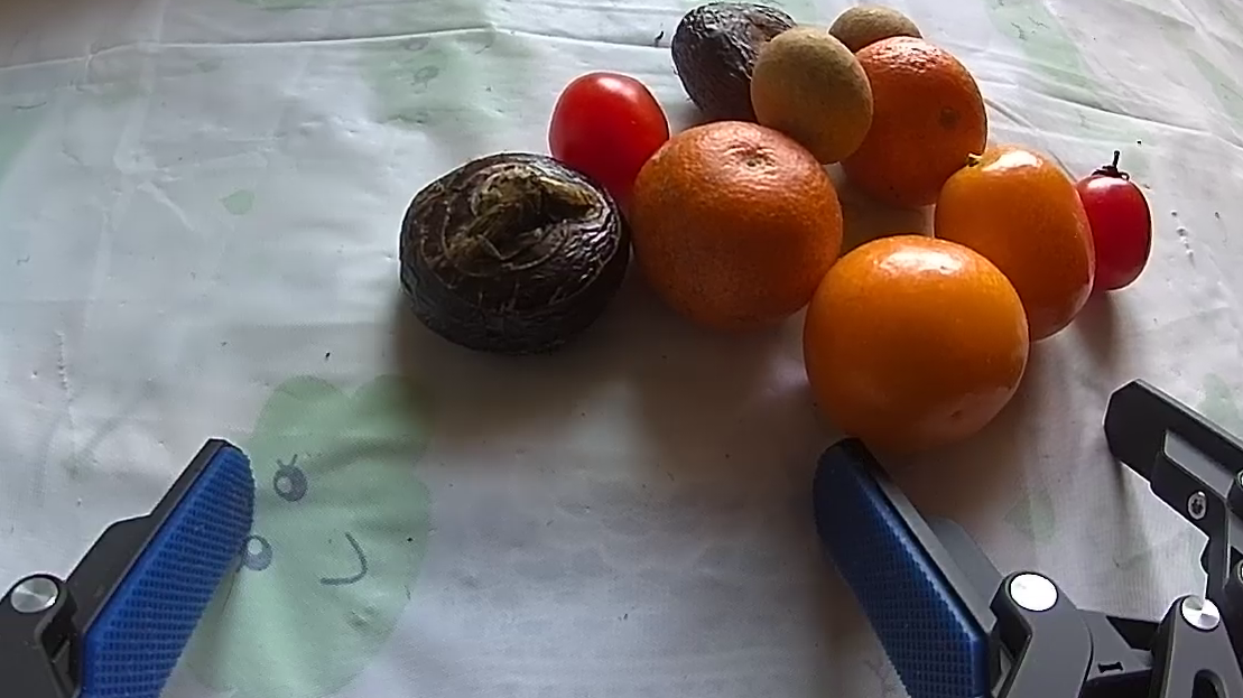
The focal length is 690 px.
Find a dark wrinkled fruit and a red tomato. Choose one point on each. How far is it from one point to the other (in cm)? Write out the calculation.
Dark wrinkled fruit: at (513, 252), depth ≈ 11.5 cm
Red tomato: at (606, 126), depth ≈ 13.4 cm
Offset across the image ≈ 3.1 cm
Depth offset = 13.4 - 11.5 = 1.9 cm
Distance = sqrt(offset across the image^2 + depth offset^2) = sqrt(3.1^2 + 1.9^2) = 3.6 cm
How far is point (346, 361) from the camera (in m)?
0.126
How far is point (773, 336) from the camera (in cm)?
12.8
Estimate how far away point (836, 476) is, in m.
0.101
